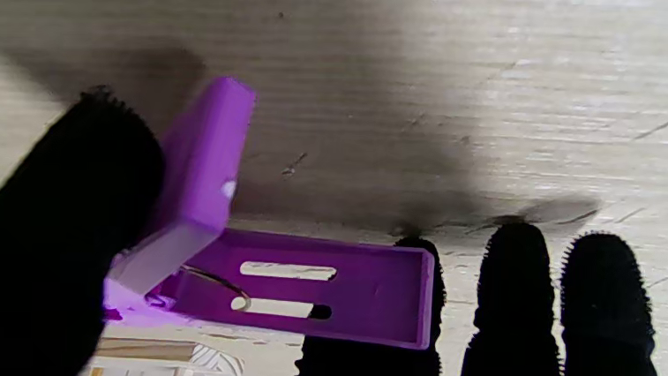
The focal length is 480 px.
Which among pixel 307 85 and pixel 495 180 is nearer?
pixel 307 85

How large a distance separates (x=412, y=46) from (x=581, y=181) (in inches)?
2.25

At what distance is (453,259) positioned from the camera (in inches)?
6.28

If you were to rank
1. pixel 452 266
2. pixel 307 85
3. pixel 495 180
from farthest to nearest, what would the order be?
pixel 452 266, pixel 495 180, pixel 307 85

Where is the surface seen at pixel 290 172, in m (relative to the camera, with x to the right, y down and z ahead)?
(-0.011, -0.004, 0.121)

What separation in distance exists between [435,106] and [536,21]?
2.4 centimetres

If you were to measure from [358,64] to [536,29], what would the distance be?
0.095ft

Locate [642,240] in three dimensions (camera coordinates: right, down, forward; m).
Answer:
(0.086, 0.015, 0.134)

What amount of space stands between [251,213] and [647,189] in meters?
0.10

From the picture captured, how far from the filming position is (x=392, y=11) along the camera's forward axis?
0.08 metres

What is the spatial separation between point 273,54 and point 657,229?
0.11m

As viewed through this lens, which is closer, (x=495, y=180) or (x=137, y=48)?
(x=137, y=48)

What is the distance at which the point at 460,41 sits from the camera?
3.13 inches

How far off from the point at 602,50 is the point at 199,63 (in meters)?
0.07

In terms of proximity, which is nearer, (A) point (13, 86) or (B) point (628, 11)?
(B) point (628, 11)

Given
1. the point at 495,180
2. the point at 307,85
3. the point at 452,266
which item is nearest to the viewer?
the point at 307,85

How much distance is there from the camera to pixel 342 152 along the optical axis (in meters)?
0.11

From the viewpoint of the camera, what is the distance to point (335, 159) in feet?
0.37

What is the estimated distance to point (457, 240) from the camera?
0.15 meters

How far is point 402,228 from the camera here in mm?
142

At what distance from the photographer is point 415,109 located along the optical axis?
95 millimetres

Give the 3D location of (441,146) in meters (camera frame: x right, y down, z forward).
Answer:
(0.023, -0.009, 0.105)

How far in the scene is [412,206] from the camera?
0.425 ft
